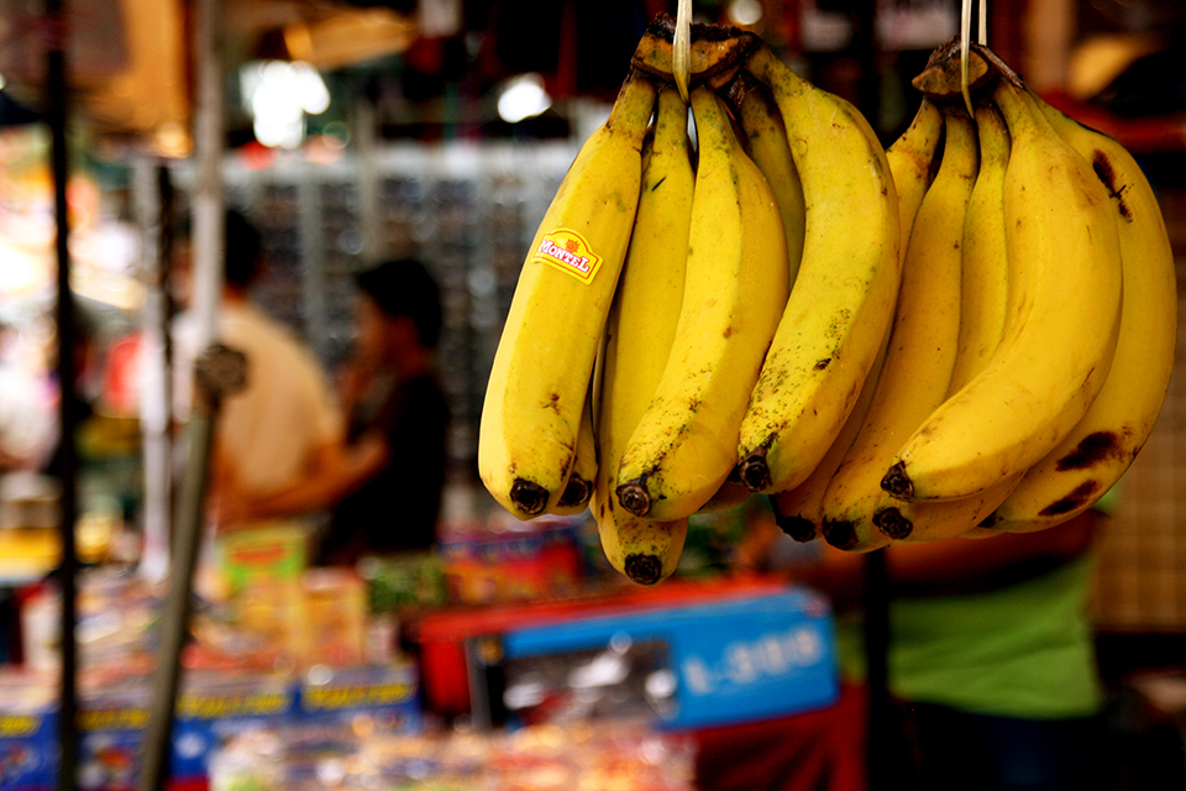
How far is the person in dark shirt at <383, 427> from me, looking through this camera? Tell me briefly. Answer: It's roughly 3.56 m from the lens.
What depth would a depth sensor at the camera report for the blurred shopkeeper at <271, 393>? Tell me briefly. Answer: Somewhere near 3.72 m.
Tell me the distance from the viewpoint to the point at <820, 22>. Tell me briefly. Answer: It's about 2.86 m away.
